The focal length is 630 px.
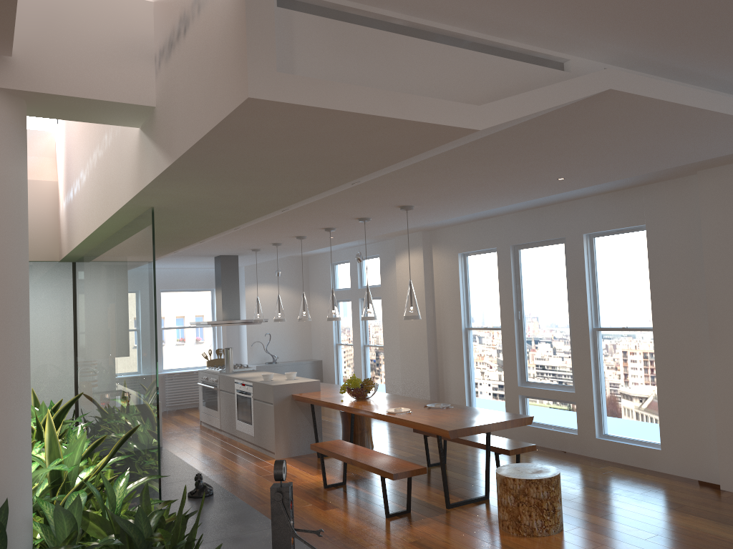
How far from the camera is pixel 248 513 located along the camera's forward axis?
4057 millimetres

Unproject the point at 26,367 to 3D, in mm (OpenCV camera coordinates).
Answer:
(-1377, 378, 2569)

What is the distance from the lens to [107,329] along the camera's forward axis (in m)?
4.87

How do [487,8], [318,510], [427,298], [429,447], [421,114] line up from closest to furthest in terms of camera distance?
1. [421,114]
2. [487,8]
3. [318,510]
4. [429,447]
5. [427,298]

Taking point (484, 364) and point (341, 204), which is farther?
point (484, 364)

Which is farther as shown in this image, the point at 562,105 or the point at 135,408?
the point at 135,408

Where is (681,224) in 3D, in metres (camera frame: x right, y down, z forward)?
(2.84, -0.45, 5.74)

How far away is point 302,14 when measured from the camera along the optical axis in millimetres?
2091

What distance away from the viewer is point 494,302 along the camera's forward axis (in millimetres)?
8010

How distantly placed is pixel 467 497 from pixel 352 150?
3.88 metres

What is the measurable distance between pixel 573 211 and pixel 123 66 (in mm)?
5196

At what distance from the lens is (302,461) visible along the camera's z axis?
6.99 metres

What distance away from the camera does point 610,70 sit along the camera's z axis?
2686 millimetres

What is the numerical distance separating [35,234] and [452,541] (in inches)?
194

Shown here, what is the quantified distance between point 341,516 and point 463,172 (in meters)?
2.87

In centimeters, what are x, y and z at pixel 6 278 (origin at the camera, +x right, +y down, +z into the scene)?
(-141, 2, 249)

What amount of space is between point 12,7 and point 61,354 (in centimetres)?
506

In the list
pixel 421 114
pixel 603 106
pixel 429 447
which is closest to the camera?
pixel 421 114

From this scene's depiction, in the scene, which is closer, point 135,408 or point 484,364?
point 135,408

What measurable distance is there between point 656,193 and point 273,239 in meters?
4.16

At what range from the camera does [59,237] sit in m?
6.44

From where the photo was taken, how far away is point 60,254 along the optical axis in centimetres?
634

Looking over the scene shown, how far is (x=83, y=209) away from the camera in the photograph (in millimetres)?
4863
